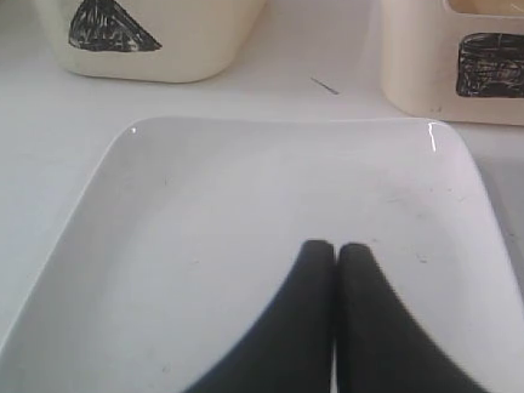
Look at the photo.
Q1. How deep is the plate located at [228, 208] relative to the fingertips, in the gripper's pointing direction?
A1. Approximately 24.8 centimetres

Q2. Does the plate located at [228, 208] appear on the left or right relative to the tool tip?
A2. Left

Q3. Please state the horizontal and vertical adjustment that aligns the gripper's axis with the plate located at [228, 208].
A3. Left: 6.7 centimetres / down: 12.0 centimetres

